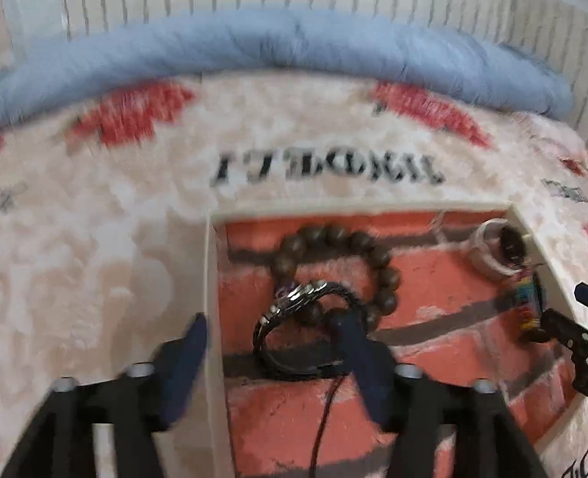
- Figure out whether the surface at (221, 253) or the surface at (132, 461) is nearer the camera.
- The surface at (132, 461)
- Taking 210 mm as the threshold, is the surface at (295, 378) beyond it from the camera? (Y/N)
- N
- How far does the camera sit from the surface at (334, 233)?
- Approximately 205 mm
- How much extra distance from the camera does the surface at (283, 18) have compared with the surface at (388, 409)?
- Approximately 403 mm
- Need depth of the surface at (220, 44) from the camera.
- Approximately 437 mm
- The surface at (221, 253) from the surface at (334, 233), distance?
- Approximately 85 mm
